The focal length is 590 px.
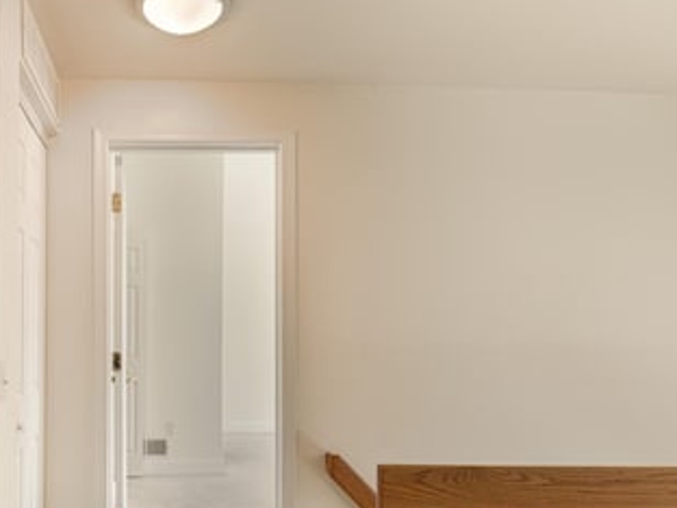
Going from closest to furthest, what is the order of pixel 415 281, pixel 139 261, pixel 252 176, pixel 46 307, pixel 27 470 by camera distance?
1. pixel 27 470
2. pixel 46 307
3. pixel 415 281
4. pixel 139 261
5. pixel 252 176

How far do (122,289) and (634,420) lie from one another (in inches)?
92.9

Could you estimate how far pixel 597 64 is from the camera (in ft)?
8.97

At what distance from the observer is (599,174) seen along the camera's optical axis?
2977 mm

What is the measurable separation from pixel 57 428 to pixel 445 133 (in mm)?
2110

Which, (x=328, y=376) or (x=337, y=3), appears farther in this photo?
(x=328, y=376)

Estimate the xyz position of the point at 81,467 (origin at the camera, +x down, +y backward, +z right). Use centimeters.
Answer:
(89, -224, -106)

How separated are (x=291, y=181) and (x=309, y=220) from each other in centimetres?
18

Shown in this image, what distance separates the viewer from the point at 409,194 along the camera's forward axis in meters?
2.75

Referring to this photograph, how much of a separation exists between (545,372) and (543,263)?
18.9 inches

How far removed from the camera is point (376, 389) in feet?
8.62

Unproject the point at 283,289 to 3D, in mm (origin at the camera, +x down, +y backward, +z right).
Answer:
(159, -2542, -251)

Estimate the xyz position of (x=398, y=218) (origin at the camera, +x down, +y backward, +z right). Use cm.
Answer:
(-15, -273, 23)

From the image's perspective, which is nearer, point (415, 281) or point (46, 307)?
point (46, 307)

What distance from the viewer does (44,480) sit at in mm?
2192

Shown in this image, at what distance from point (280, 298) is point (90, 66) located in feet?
4.07

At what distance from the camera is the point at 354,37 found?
2.36 m

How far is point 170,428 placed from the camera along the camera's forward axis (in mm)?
4461

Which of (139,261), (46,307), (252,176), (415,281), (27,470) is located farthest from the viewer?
(252,176)

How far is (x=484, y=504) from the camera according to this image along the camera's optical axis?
120 centimetres

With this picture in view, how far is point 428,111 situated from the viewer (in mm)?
2814

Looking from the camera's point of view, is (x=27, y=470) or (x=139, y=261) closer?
(x=27, y=470)

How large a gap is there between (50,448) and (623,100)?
2.93 meters
